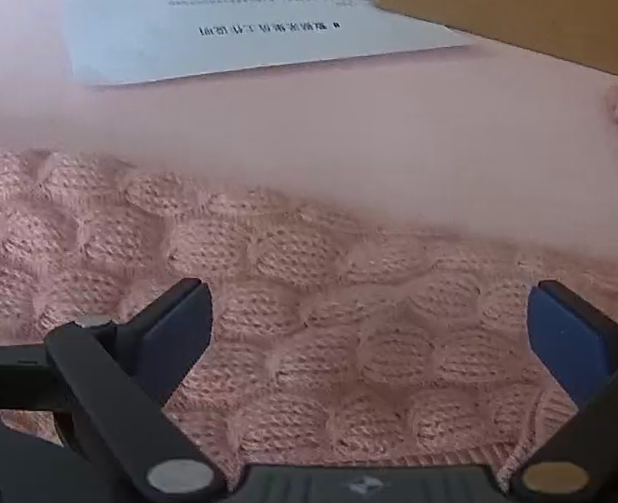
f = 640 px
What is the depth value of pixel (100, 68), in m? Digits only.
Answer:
0.257
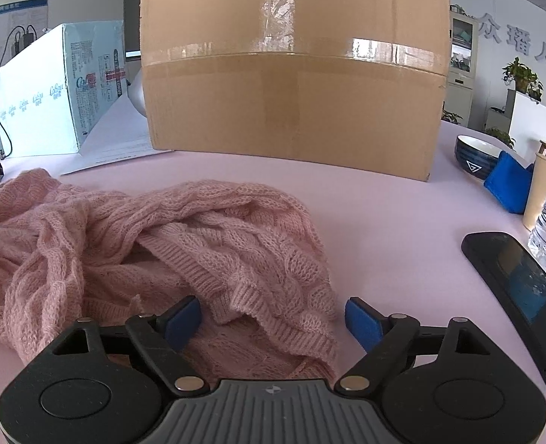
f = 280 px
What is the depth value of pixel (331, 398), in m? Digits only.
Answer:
0.051
